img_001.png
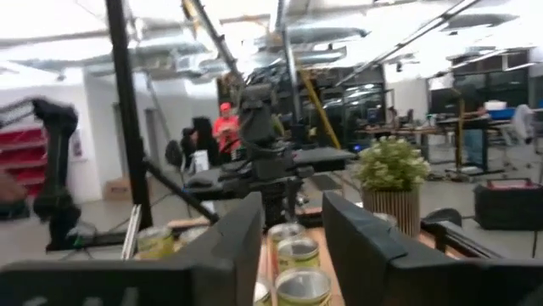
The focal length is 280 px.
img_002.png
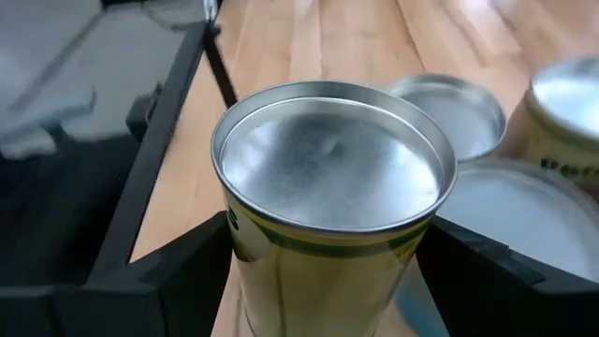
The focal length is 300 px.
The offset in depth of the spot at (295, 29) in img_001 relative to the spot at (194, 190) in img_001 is 9.9 feet.
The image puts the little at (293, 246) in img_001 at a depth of 1.4 feet.
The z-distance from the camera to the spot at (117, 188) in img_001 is 15.8 feet.
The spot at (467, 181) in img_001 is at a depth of 12.0 feet.
